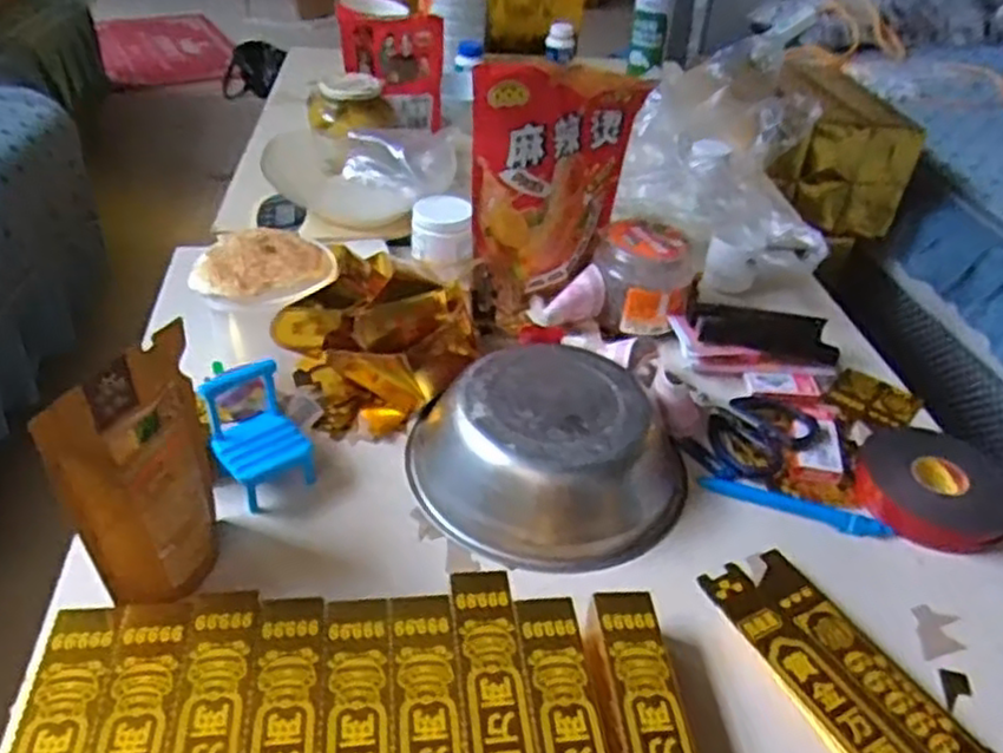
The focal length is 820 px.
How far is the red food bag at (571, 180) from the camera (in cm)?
88.1
